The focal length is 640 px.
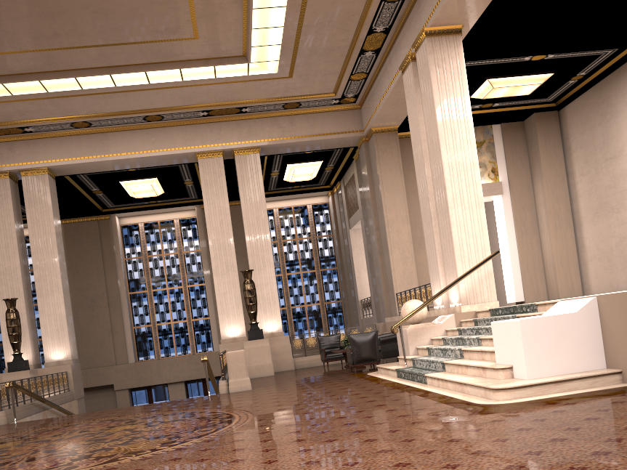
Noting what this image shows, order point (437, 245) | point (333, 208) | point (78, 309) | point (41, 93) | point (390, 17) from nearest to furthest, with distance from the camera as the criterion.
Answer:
point (437, 245), point (390, 17), point (41, 93), point (78, 309), point (333, 208)

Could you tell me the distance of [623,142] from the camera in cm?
1622

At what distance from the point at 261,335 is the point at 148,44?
23.6ft

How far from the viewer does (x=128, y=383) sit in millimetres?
23177

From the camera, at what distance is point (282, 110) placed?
1854 cm

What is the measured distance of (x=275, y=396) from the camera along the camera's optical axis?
1022cm

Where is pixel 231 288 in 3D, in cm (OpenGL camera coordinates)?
(-230, -150, -1787)

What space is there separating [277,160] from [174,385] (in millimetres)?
9367

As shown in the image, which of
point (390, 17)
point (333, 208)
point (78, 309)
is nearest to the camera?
point (390, 17)

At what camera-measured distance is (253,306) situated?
16.5 meters

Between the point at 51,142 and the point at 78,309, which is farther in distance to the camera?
the point at 78,309

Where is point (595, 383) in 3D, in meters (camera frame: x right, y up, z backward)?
(2.99, -1.57, -6.65)

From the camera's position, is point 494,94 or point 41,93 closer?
point 41,93

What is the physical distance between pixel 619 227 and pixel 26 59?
14.5 metres

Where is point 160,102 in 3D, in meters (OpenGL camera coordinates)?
(-3.92, 3.35, -16.98)

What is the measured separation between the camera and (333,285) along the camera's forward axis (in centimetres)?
2566

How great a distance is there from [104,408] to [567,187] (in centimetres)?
1778

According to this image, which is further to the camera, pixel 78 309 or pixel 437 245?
pixel 78 309

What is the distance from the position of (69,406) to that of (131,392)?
25.9 feet

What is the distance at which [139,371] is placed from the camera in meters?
23.3

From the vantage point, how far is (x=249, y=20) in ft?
44.4

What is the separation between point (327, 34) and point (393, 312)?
759 centimetres

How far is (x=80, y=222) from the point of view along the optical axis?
79.7ft
